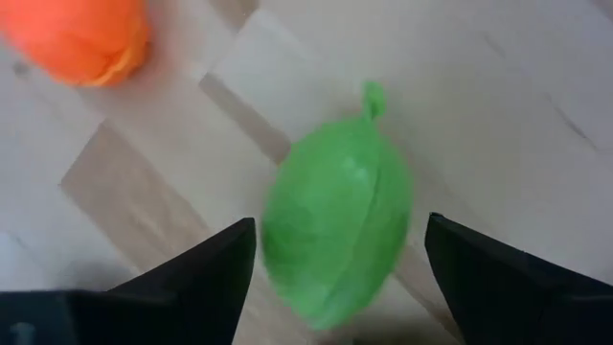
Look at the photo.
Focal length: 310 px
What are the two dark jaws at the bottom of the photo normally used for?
Gripping and picking up objects
distance camera the green pear-shaped fruit near column 334, row 225
No need to be exact.
It's roughly 92 mm from the lens.
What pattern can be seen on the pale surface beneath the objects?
It has darker brown rectangular patches running diagonally across it.
please estimate depth for the point at column 284, row 286
No need to be exact.
Its depth is about 104 mm.
Quick one: depth of the point at column 104, row 100? No need to be exact.
146 mm.
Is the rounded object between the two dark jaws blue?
No, it's green.
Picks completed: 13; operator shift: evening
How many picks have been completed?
13 picks have been completed.
